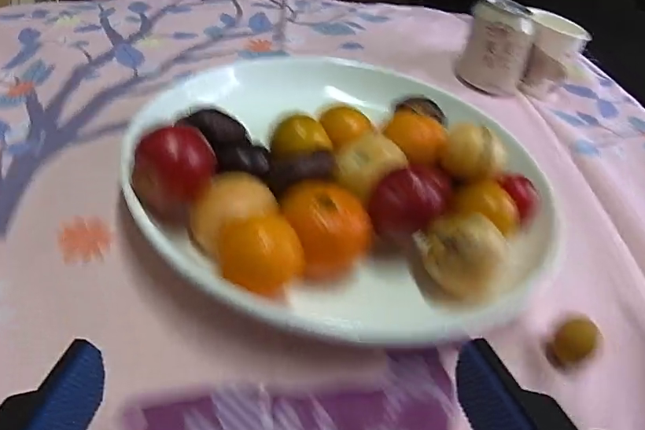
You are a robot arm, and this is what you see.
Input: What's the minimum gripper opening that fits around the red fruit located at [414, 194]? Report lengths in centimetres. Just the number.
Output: 3.1
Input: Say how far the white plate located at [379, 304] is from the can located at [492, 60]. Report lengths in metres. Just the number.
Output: 0.317
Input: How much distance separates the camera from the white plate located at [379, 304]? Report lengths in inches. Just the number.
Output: 8.8
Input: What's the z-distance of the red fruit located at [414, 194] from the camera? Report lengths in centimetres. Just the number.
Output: 22.2
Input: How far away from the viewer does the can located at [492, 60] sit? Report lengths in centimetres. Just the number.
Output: 41.8
